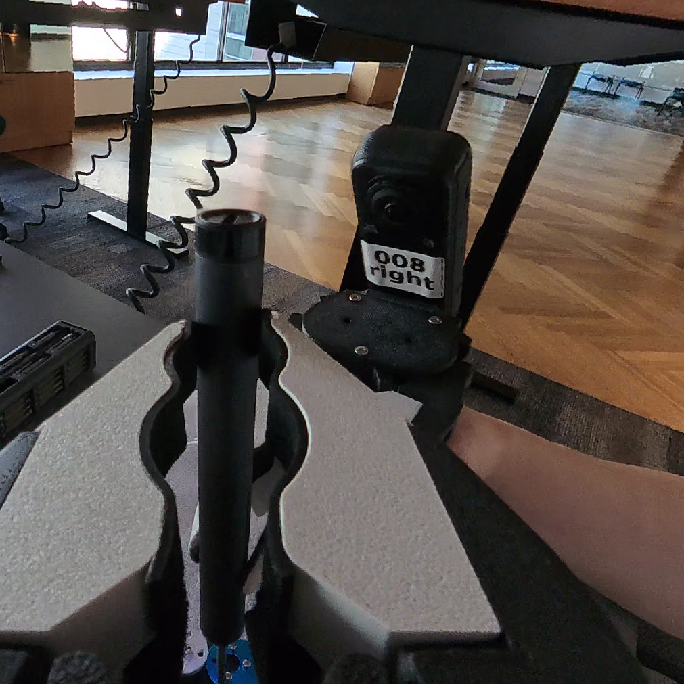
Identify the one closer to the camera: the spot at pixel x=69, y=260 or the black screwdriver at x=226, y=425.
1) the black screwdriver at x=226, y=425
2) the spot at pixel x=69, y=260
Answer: 1)
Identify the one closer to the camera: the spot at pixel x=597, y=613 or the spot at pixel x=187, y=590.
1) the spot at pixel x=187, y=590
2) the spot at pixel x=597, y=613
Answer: 2)
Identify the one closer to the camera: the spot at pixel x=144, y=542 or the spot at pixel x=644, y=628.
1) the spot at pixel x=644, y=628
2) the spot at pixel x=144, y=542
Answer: 2)
